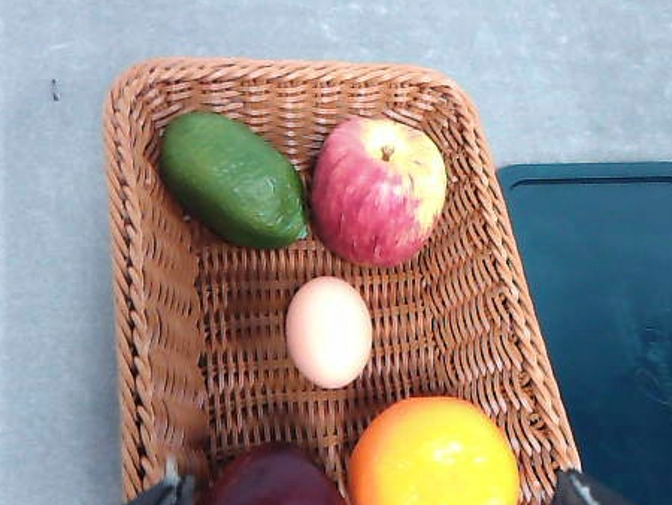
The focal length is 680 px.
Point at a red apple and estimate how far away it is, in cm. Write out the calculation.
Position in the image: (378, 194)
Edge pixels: (367, 262), (389, 119)
Size in the image = √((389 - 367)² + (262 - 119)²) = 145 px
Physical size ≈ 7.5 cm
Depth = focal length × physical size / size in the image = 680 × 7.5 / 145 = 35.2 cm
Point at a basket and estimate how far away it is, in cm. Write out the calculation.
Position in the image: (212, 389)
Edge pixels: (120, 378), (545, 356)
Size in the image = √((545 - 120)² + (378 - 356)²) = 426 px
Physical size ≈ 19.6 cm
Depth = focal length × physical size / size in the image = 680 × 19.6 / 426 = 31.3 cm
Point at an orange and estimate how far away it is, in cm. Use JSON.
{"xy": [435, 475], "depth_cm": 28.8}
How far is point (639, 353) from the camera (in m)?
0.419
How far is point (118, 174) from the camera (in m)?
0.318
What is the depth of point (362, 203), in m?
0.332
